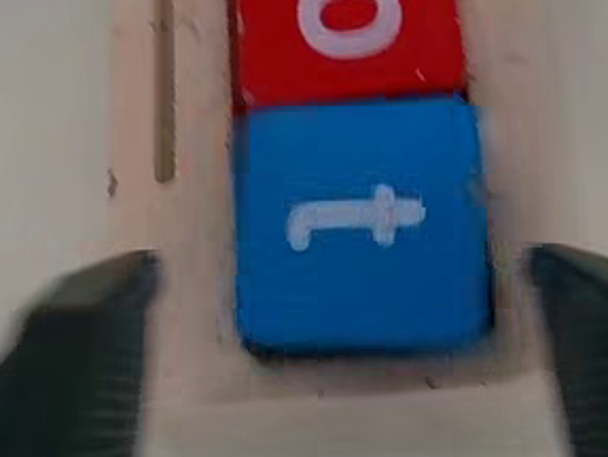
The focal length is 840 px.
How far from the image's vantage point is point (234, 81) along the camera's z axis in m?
0.121

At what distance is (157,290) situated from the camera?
0.363 ft

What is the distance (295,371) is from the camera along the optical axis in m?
0.109

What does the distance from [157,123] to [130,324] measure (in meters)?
0.040

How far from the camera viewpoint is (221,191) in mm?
117

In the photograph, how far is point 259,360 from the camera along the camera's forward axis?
0.361 ft

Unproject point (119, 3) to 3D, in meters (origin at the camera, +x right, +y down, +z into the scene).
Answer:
(-0.029, -0.036, 0.131)

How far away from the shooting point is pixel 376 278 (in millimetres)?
106

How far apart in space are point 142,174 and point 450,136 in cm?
4.4

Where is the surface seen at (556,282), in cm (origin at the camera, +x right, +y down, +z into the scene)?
(2.9, 0.6, 9.7)

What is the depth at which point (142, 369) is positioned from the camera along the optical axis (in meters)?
0.101

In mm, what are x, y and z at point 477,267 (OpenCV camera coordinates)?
(22, 5, 105)

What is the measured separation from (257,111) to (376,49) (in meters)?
0.018

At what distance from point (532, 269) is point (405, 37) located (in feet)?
0.120

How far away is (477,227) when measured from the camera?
106 mm

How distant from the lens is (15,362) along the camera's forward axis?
7.6 cm
